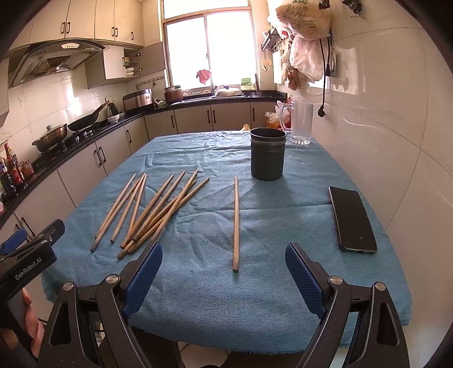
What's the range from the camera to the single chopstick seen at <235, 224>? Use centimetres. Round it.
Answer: 27 centimetres
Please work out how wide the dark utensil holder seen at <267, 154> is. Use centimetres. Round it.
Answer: 7 centimetres
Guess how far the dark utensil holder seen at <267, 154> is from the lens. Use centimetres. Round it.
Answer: 34 centimetres
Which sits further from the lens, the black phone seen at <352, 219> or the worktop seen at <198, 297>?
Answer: The black phone
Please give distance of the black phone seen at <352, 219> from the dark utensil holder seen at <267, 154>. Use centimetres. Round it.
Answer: 21 centimetres
